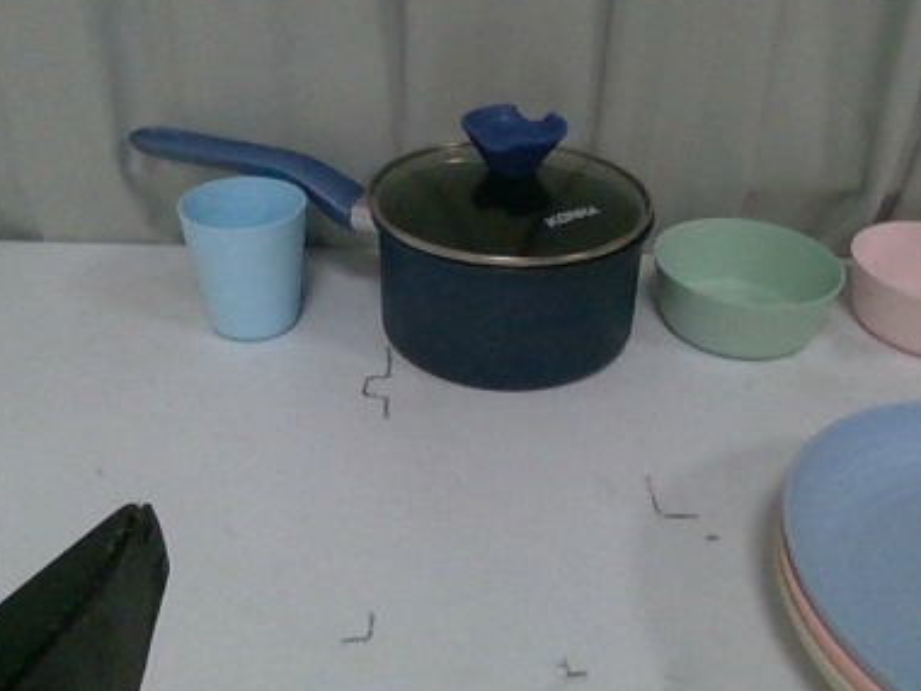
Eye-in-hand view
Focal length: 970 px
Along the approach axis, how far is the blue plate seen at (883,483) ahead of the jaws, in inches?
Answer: About 11.4in
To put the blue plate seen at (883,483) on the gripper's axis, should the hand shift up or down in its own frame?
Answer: Down
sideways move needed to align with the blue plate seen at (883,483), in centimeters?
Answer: 20.5cm to the right
